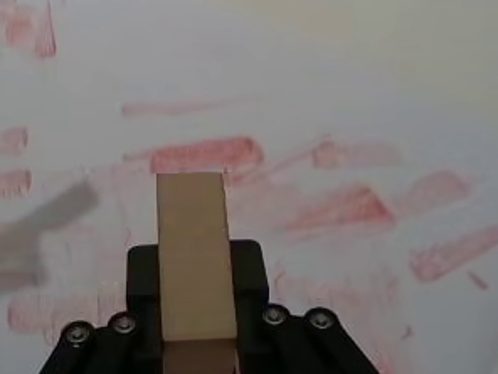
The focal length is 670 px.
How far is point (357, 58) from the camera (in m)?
0.276
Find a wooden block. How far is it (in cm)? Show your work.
Pixel: (190, 206)
Edge pixels: (159, 277), (232, 273)
Apparent size = √((232 - 159)² + (277 - 273)²) = 73 px
Actual size ≈ 1.8 cm
Distance from the camera = focal length × actual size / apparent size = 670 × 1.8 / 73 = 16.5 cm
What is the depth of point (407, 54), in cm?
27.8
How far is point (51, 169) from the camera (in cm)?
24.6
